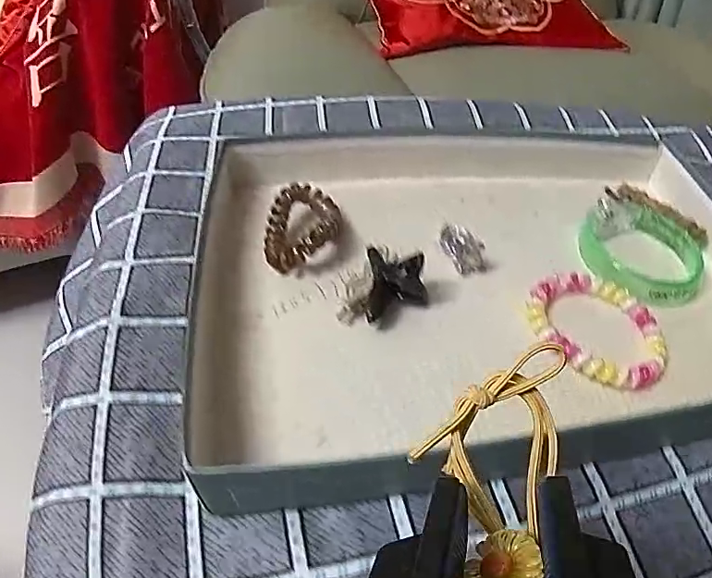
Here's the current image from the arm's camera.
Query: Can you tell how far the spot at x=503, y=562 is from the camera, in cm? No need to be exact. Format: JSON
Result: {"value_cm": 10}
Query: Can you tell how far the spot at x=574, y=414 is from the camera, in cm? No need to be exact. Format: JSON
Result: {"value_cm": 22}
Query: Can you tell how far the spot at x=215, y=136 is from the camera, in cm? No need to be exact. Format: JSON
Result: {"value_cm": 39}
Query: Can you tell how far the spot at x=443, y=287 is from the camera, in cm? No need to be exact. Format: JSON
Result: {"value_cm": 28}
Query: Can you tell how far the spot at x=39, y=539 is from the camera, in cm? No need to be exact. Format: JSON
Result: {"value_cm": 18}
Query: Can you tell how far the spot at x=454, y=40 is from the camera, in cm? No need to be exact. Format: JSON
Result: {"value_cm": 80}
